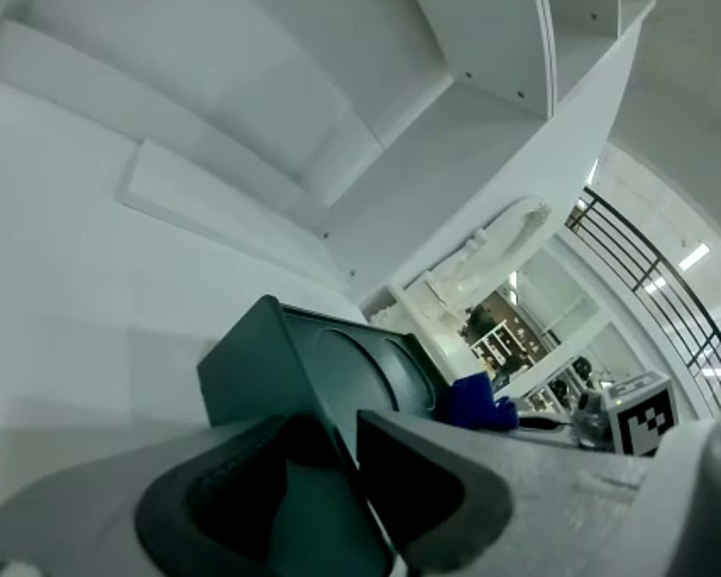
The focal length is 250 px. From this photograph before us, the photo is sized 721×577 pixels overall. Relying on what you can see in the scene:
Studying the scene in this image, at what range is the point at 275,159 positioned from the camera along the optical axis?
0.444 metres

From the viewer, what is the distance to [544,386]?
9.342 feet

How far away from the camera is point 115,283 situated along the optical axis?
12.8cm

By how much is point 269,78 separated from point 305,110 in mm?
89

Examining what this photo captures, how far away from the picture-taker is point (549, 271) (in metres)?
3.386

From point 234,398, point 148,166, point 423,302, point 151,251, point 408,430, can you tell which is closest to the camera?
point 408,430

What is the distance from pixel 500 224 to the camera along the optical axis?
107.4 cm

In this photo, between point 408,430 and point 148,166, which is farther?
point 148,166

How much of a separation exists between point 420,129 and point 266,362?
0.575 m

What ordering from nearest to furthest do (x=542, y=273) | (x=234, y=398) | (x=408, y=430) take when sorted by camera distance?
(x=408, y=430) → (x=234, y=398) → (x=542, y=273)

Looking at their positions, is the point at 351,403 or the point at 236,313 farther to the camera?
the point at 236,313

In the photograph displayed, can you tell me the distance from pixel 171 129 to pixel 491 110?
1.869 feet

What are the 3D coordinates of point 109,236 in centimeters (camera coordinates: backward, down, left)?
(-14.2, -4.3, 19.7)

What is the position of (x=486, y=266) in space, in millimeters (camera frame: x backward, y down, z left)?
(-1379, -120, -697)

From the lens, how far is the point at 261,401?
0.402 ft

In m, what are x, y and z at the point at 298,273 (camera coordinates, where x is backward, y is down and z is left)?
(-0.387, -0.024, 0.095)

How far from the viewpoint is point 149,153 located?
241mm

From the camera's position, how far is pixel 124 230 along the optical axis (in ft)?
0.521

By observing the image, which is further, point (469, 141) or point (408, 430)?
point (469, 141)

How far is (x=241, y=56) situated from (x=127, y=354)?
1.447ft

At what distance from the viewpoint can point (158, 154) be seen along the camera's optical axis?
0.841 ft

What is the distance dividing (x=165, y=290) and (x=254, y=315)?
9.7 centimetres

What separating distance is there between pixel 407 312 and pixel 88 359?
96.8 centimetres
